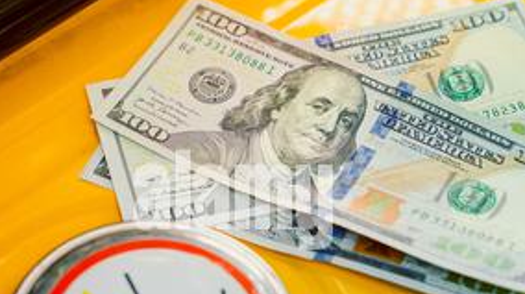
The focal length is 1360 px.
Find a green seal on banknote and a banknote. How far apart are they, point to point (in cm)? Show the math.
Green seal on banknote: at (472, 196), depth ≈ 46.8 cm
Banknote: at (350, 148), depth ≈ 47.7 cm
Offset across the image ≈ 4.4 cm
Depth offset = 47.7 - 46.8 = 0.9 cm
Straight-line distance = √(offset across the image² + depth offset²) = √(4.4² + 0.9²) = 4.5 cm
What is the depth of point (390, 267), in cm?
45.0
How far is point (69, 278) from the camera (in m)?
0.426
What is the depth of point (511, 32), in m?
0.515
